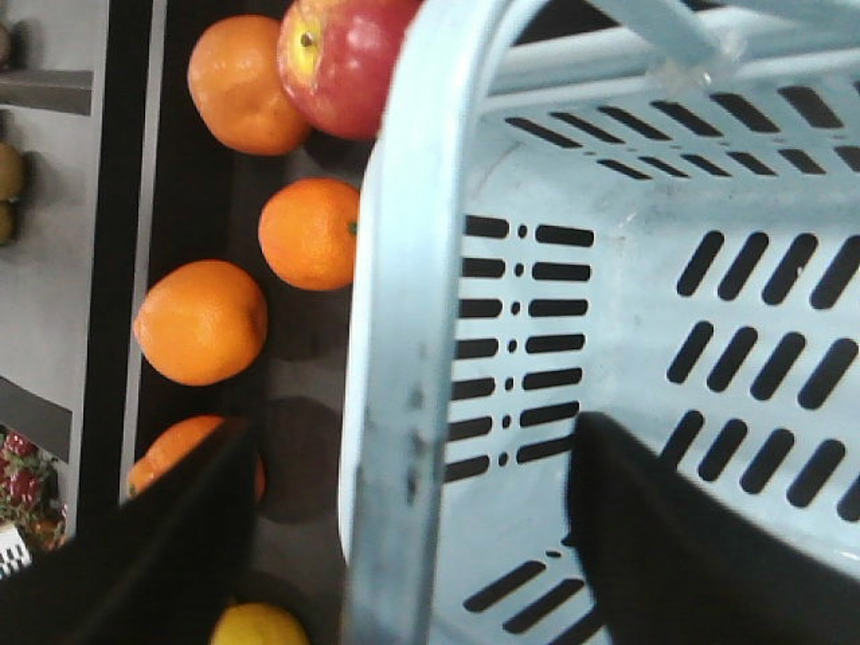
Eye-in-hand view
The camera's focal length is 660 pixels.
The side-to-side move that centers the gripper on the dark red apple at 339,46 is 0.04 m left.
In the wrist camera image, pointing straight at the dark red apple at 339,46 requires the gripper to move up.
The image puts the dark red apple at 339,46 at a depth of 0.35 m.
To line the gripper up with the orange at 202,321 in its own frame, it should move 0.14 m left and 0.12 m down.
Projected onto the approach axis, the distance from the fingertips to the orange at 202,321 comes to 0.32 m.
